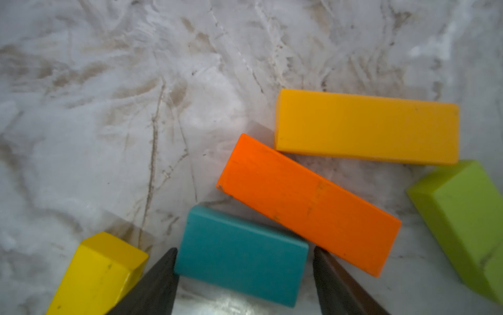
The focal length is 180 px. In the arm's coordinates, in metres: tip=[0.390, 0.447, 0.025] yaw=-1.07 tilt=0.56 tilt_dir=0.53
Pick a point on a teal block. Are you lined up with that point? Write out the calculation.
Teal block: at (239, 259)
Spot straight below the gripper: (249, 257)
Error right in the image ≈ -0.004 m
Error up in the image ≈ 0.005 m
Image right, in the arm's axes = (cos(yaw), sin(yaw)) = (cos(-1.07), sin(-1.07)) = (0.480, -0.877)
Image up, in the arm's axes = (-sin(yaw), cos(yaw)) = (0.877, 0.480)
Move = error right × image right + error up × image up = -0.004 × (0.480, -0.877) + 0.005 × (0.877, 0.480) = (0.002, 0.006) m
Goal = tip + move = (0.390, 0.447) + (0.002, 0.006) = (0.392, 0.453) m
Length of the move = √(0.002² + 0.006²) = 0.006 m
Lined up (within 0.02 m)? 0.006 < 0.02, so yes
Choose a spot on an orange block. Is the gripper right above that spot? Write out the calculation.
Orange block: at (307, 204)
Spot straight below the gripper: (249, 257)
Error right in the image ≈ 0.029 m
Error up in the image ≈ 0.028 m
Image right, in the arm's axes = (cos(yaw), sin(yaw)) = (cos(-1.07), sin(-1.07)) = (0.480, -0.877)
Image up, in the arm's axes = (-sin(yaw), cos(yaw)) = (0.877, 0.480)
Move = error right × image right + error up × image up = 0.029 × (0.480, -0.877) + 0.028 × (0.877, 0.480) = (0.038, -0.012) m
Goal = tip + move = (0.390, 0.447) + (0.038, -0.012) = (0.428, 0.435) m
Length of the move = √(0.038² + (-0.012)²) = 0.040 m
Lined up (within 0.02 m)? 0.040 ≥ 0.02, so no
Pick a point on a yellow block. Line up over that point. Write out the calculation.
Yellow block: at (100, 272)
Spot straight below the gripper: (249, 257)
Error right in the image ≈ -0.070 m
Error up in the image ≈ -0.001 m
Image right, in the arm's axes = (cos(yaw), sin(yaw)) = (cos(-1.07), sin(-1.07)) = (0.480, -0.877)
Image up, in the arm's axes = (-sin(yaw), cos(yaw)) = (0.877, 0.480)
Move = error right × image right + error up × image up = -0.070 × (0.480, -0.877) + (-0.001) × (0.877, 0.480) = (-0.034, 0.061) m
Goal = tip + move = (0.390, 0.447) + (-0.034, 0.061) = (0.356, 0.508) m
Length of the move = √((-0.034)² + 0.061²) = 0.070 m
Lined up before moving (within 0.02 m)? 0.070 ≥ 0.02, so no
